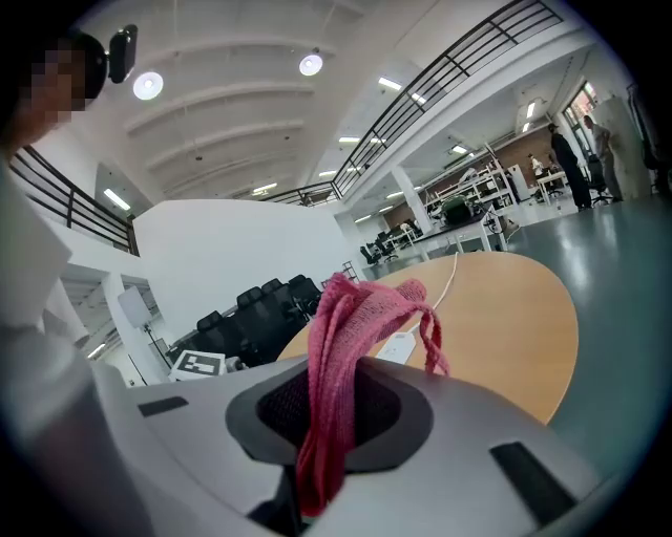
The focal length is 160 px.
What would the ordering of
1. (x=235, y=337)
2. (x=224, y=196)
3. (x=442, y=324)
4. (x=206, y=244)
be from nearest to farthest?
(x=442, y=324) < (x=235, y=337) < (x=206, y=244) < (x=224, y=196)

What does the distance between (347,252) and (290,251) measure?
1304mm

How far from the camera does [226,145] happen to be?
3.625 m

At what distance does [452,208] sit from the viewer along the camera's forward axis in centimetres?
134.8

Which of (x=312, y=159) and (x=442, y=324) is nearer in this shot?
(x=442, y=324)

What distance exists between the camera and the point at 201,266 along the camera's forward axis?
6.997ft

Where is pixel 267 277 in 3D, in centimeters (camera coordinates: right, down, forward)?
(-117.9, 5.6, 271.5)

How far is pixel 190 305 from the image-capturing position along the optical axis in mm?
1910

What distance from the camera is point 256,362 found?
4.978 ft

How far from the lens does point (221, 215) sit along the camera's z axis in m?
2.472

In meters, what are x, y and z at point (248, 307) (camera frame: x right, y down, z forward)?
(-0.999, 0.395, 1.724)

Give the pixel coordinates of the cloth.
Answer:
[351,325]

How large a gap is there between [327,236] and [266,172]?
506.3 cm

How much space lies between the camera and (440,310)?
15.58 inches

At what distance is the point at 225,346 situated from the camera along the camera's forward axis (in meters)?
1.614

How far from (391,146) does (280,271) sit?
3.927 meters

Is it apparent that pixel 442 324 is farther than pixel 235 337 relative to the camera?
No

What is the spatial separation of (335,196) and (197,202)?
4.469 m
